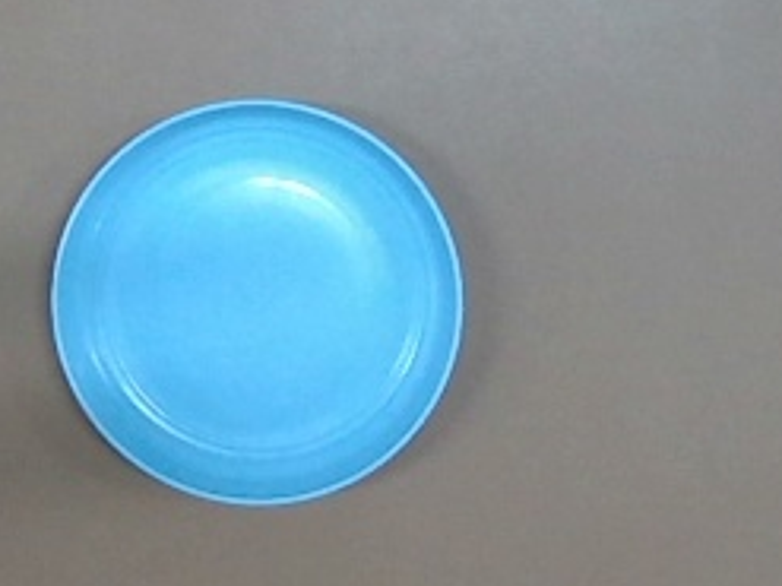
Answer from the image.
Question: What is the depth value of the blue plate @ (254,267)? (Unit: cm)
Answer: 60.5 centimeters

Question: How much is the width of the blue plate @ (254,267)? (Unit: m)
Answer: 0.197 meters

